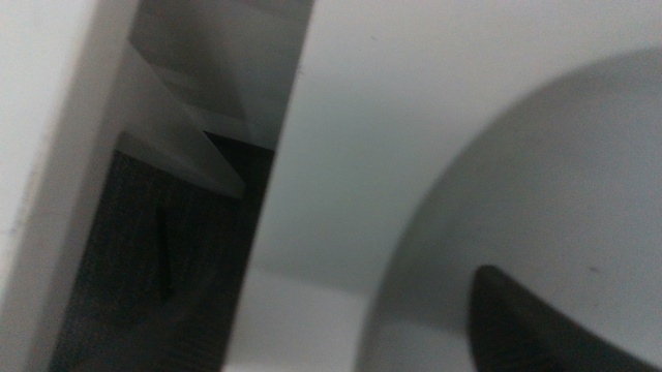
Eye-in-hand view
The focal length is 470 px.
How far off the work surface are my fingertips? approximately 0.015 meters
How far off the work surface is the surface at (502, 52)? approximately 0.000 meters
